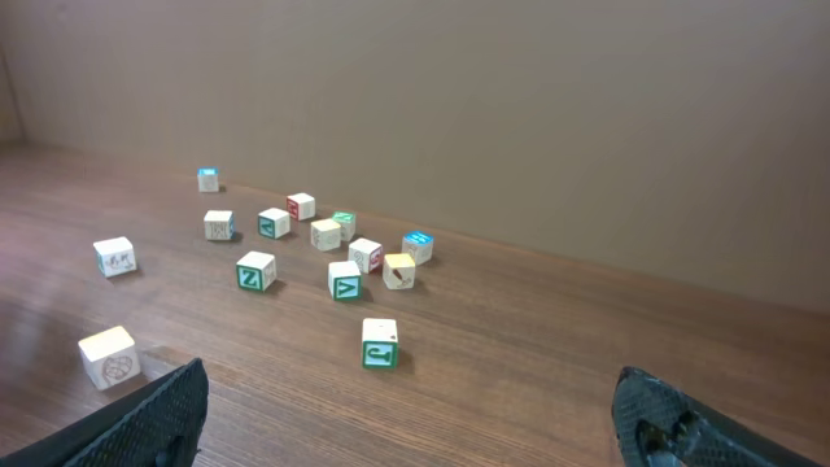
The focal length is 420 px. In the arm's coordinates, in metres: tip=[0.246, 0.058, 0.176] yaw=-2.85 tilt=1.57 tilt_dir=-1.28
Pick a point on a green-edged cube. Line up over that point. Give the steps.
Green-edged cube: at (378, 343)
Spot straight below the gripper: below the picture
Error right in the picture ≈ -0.010 m
Error up in the picture ≈ 0.210 m
Picture right, in the arm's axes = (cos(yaw), sin(yaw)) = (cos(-2.85), sin(-2.85)) = (-0.958, -0.287)
Picture up, in the arm's axes = (-sin(yaw), cos(yaw)) = (0.287, -0.958)
Move = error right × picture right + error up × picture up = -0.010 × (-0.958, -0.287) + 0.210 × (0.287, -0.958) = (0.070, -0.198) m
Goal = tip + move = (0.246, 0.058) + (0.070, -0.198) = (0.316, -0.140) m
Length of the move = √(0.070² + (-0.198)²) = 0.210 m
Lined up before moving (within 0.02 m)? 0.210 ≥ 0.02, so no
